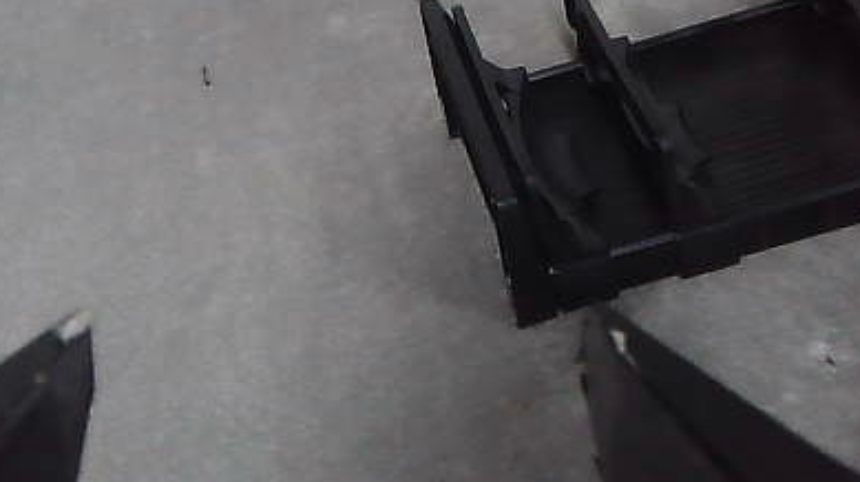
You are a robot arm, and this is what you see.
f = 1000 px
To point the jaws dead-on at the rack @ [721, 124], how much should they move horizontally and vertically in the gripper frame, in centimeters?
Right 16.5 centimeters, then down 9.2 centimeters

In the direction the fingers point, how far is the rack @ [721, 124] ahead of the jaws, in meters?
~0.302 meters

